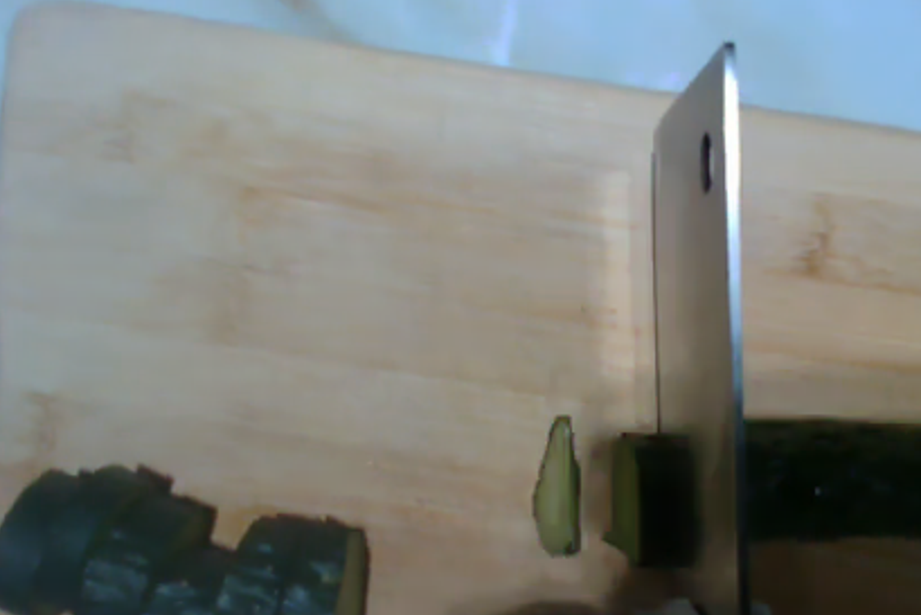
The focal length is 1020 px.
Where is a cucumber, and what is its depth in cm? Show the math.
Position in the image: (161, 530)
Edge pixels: (104, 539), (158, 579)
Apparent size = sqrt((158 - 104)**2 + (579 - 539)**2) = 67 px
Real size ~ 1.4 cm
Depth = focal length * real size / apparent size = 1020 * 1.4 / 67 = 21.3 cm
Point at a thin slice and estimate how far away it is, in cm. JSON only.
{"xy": [557, 489], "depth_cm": 22.8}
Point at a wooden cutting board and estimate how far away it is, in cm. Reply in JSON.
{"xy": [320, 237], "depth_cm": 22.6}
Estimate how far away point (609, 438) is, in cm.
22.8
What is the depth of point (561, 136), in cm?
22.6
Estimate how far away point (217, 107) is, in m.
0.225
